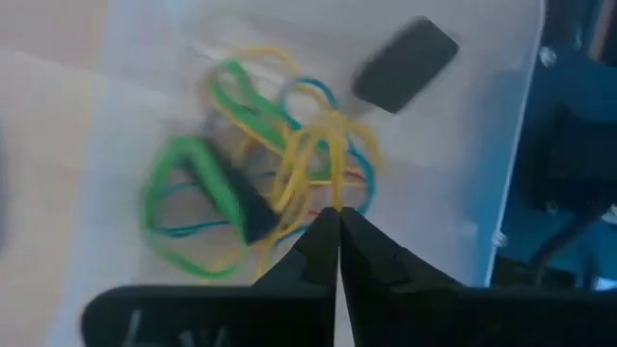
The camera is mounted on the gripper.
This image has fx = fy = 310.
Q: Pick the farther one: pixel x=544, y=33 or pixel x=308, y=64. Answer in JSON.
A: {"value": "pixel x=544, y=33"}
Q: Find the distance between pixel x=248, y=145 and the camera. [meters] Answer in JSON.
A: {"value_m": 0.158}
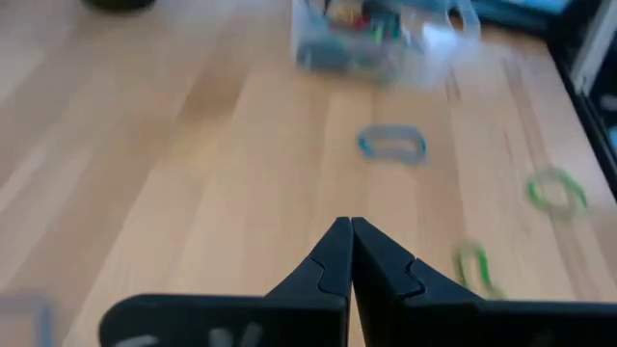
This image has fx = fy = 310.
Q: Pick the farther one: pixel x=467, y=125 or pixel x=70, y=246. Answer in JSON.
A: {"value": "pixel x=467, y=125"}
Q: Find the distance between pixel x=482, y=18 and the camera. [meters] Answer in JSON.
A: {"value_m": 0.483}
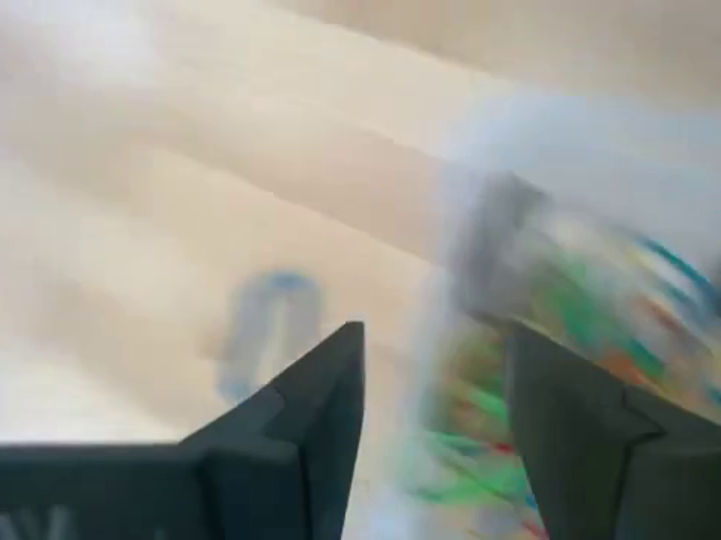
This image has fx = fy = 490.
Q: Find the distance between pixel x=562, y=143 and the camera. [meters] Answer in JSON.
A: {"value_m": 0.201}
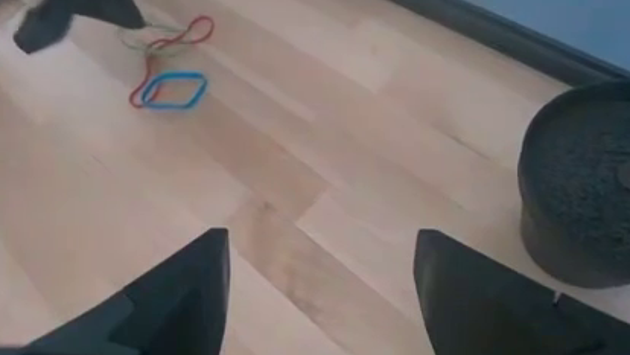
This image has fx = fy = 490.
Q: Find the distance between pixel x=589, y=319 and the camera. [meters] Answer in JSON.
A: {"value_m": 0.071}
